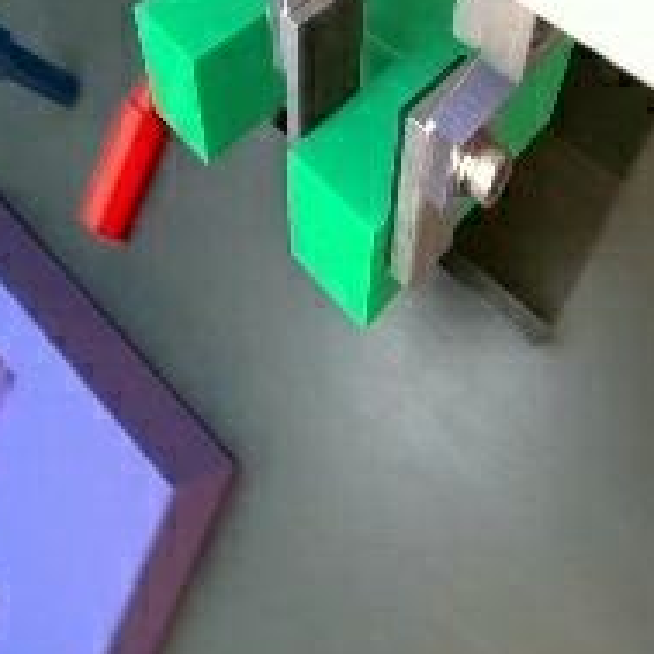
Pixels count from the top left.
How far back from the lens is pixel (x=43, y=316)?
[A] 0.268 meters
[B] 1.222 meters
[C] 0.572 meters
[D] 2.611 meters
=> [A] 0.268 meters
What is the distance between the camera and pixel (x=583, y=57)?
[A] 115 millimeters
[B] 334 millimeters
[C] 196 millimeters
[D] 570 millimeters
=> [C] 196 millimeters
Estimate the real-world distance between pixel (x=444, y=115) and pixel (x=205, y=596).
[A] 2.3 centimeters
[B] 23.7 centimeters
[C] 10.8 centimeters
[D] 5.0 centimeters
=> [B] 23.7 centimeters
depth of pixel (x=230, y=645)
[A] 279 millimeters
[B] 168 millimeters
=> [A] 279 millimeters
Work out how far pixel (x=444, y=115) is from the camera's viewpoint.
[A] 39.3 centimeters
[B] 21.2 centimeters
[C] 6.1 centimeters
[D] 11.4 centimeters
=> [D] 11.4 centimeters
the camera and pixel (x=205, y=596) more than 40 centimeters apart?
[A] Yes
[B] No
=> [B] No
